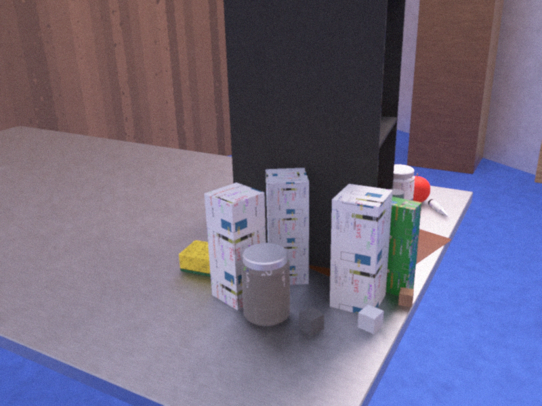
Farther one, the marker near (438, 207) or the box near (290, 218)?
the marker
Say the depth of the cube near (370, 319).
around 82.6cm
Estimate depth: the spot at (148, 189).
around 145.6cm
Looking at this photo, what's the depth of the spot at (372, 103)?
around 88.3cm
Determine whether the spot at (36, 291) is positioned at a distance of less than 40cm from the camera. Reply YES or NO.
NO
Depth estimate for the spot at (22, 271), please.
around 104.6cm
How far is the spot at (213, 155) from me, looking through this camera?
around 173.4cm
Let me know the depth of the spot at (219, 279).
around 91.6cm
